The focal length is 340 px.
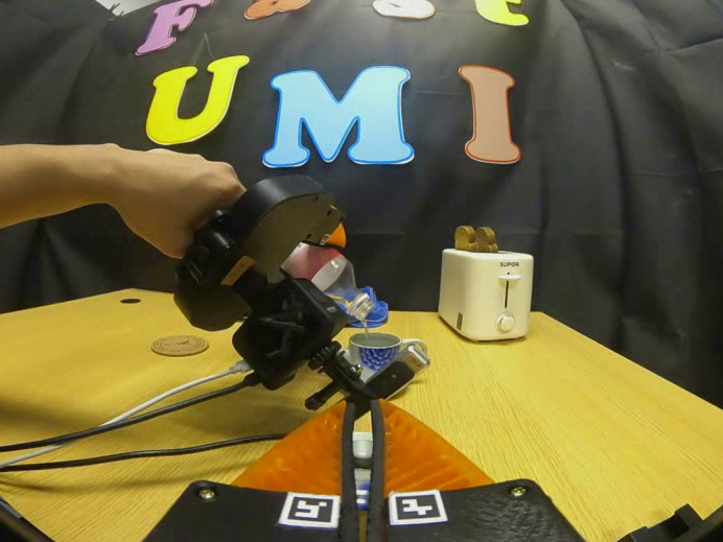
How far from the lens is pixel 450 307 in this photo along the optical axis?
621 mm

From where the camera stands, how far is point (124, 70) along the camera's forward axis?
713 millimetres

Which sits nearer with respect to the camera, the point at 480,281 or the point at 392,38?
the point at 480,281

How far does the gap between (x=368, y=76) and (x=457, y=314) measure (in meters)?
0.671

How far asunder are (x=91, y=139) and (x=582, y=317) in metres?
1.530

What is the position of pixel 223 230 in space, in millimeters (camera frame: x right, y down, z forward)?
(-84, -27, 188)

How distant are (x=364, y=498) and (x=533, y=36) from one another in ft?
3.865

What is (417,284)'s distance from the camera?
76.2cm

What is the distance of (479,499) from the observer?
0.062m

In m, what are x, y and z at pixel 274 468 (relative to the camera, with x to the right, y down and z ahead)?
(-0.027, 0.072, 0.087)

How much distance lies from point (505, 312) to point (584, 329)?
1.196 ft

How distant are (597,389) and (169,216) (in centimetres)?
47.0

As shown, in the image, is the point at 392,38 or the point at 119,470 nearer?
the point at 119,470

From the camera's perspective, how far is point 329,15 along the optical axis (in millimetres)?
704

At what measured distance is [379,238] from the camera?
0.750 meters

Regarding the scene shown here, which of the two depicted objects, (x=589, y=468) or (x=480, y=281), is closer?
(x=589, y=468)

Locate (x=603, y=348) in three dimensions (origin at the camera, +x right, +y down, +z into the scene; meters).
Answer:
(0.403, 0.150, 0.438)

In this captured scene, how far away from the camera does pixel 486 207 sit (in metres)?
0.734

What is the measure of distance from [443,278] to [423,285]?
0.081m

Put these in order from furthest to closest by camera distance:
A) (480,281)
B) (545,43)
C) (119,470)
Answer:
(545,43)
(480,281)
(119,470)

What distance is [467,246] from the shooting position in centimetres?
60.6

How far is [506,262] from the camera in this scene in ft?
1.647

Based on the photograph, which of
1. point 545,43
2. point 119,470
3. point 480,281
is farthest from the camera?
point 545,43
